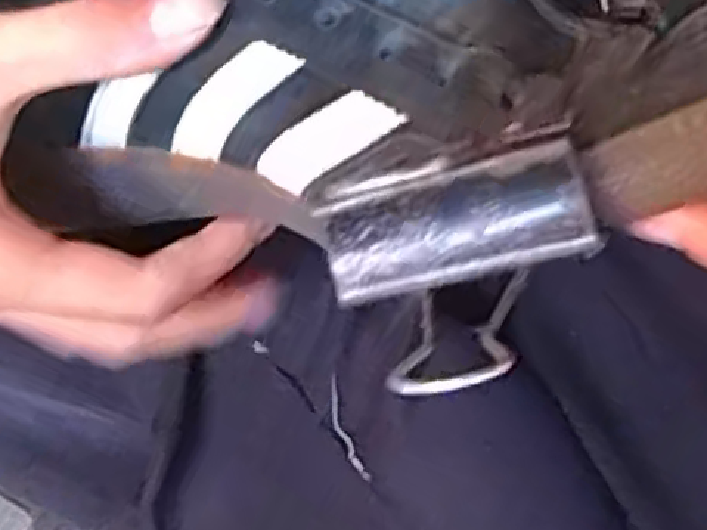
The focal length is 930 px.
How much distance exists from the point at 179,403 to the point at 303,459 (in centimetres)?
5.5

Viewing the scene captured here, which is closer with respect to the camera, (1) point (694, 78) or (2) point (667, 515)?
(1) point (694, 78)

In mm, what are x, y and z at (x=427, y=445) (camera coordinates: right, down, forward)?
(20, 51, 273)

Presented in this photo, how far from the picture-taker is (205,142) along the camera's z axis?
0.771ft

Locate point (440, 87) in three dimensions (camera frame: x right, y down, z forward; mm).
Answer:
(19, -40, 211)

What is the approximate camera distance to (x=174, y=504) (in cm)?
31.0

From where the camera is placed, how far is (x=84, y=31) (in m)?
0.216

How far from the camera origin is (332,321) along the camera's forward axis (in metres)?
0.300

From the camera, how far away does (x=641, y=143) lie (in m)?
0.177

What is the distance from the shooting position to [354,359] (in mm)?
293

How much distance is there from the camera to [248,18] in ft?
0.730

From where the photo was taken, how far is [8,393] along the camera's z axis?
1.159 ft

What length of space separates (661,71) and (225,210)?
0.135 metres

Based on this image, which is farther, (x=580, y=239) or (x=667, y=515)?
(x=667, y=515)

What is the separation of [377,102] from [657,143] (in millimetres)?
63

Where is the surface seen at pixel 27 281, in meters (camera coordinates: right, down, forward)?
(-0.086, 0.004, 0.237)

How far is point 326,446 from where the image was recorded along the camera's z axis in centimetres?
28.3

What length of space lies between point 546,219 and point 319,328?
0.450ft

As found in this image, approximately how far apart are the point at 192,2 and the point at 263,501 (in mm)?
155

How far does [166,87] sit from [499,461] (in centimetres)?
13.6
